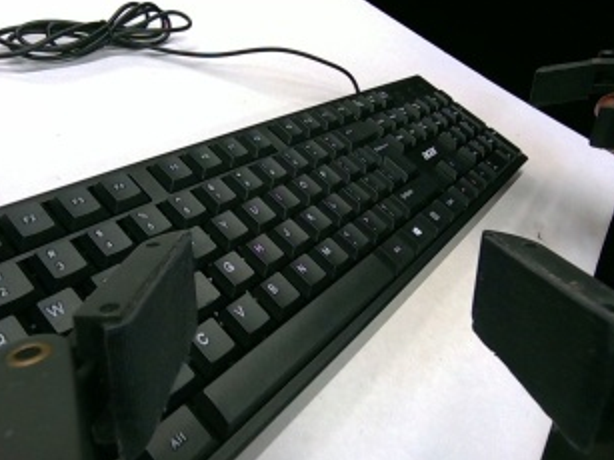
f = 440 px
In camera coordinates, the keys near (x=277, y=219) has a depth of 0.212 m.
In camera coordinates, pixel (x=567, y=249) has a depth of 0.329 m.
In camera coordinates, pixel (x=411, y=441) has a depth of 0.181 m.
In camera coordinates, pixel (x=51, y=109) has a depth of 0.239 m.
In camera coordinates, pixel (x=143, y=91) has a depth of 0.279 m.
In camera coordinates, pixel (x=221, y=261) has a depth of 0.182 m.
